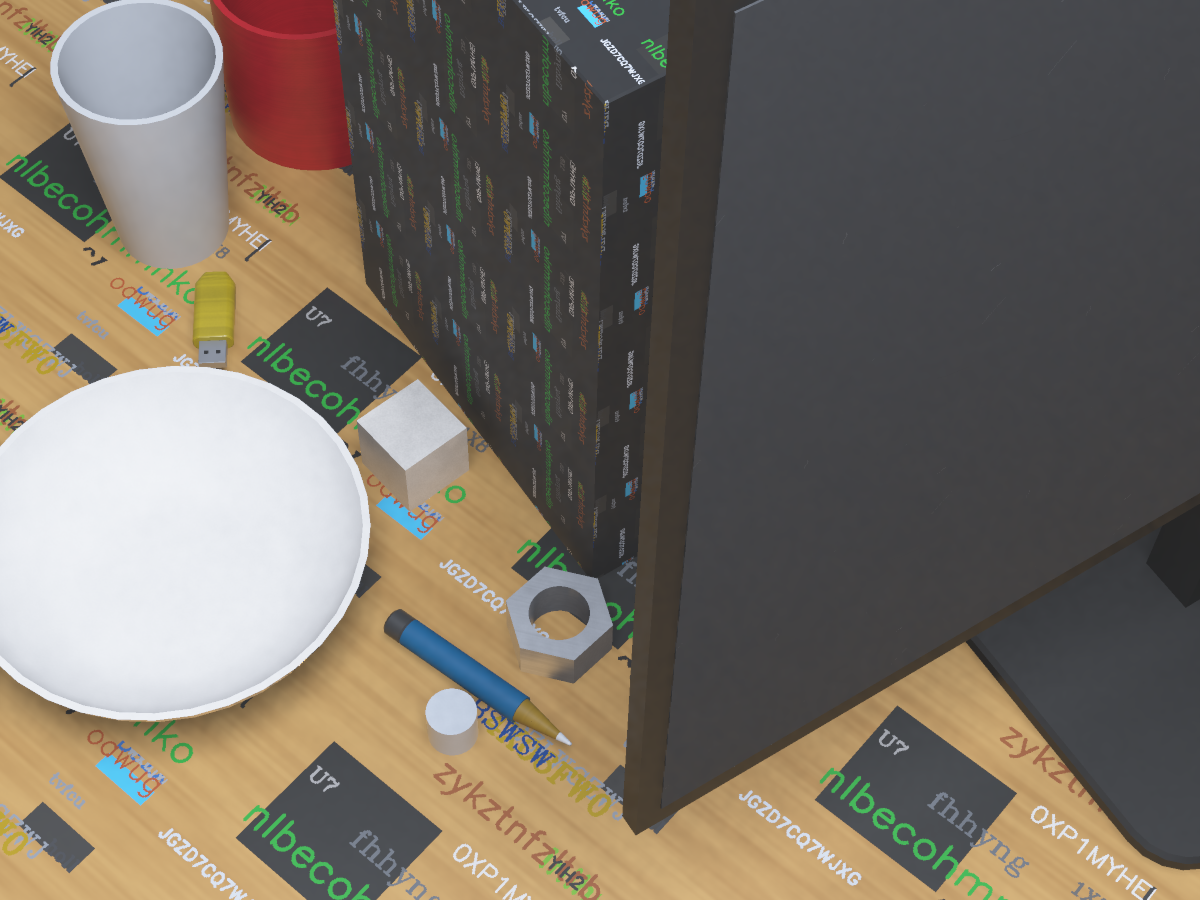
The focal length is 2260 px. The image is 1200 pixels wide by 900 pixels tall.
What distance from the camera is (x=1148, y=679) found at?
905mm

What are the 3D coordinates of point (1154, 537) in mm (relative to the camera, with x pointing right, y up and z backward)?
(231, -36, -941)

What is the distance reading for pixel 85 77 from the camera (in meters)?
0.971

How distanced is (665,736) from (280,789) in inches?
10.16

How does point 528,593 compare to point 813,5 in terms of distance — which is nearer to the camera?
point 813,5

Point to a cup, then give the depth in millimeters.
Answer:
(156, 156), 945 millimeters

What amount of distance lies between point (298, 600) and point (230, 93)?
0.261 meters

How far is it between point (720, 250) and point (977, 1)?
0.074 metres

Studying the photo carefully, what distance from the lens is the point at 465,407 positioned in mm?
975

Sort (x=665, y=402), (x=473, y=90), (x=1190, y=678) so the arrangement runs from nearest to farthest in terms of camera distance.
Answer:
(x=665, y=402)
(x=473, y=90)
(x=1190, y=678)

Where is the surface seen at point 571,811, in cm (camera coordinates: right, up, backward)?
(-1.1, -14.1, -88.1)

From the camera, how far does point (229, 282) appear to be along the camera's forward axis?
3.303 ft

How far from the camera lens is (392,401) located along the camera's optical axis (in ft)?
3.101

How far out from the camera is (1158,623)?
919 millimetres

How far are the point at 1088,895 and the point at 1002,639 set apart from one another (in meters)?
0.109

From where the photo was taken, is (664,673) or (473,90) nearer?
(664,673)

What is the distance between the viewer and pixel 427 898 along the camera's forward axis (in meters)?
0.860

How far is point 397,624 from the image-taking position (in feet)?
2.990

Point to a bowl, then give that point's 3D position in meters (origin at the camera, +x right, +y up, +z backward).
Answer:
[173, 542], at (-0.177, -0.038, -0.939)
